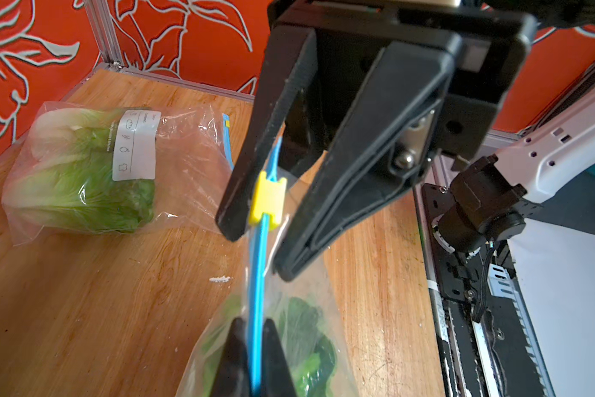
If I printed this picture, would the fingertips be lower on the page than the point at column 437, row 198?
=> yes
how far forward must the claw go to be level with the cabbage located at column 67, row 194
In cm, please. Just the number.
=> 24.5
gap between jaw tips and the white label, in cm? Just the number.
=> 33.7
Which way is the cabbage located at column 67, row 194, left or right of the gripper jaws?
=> left
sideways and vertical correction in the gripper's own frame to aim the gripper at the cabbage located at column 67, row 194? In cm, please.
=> left 23.8; down 9.8
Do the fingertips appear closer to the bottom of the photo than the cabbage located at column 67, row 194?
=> yes
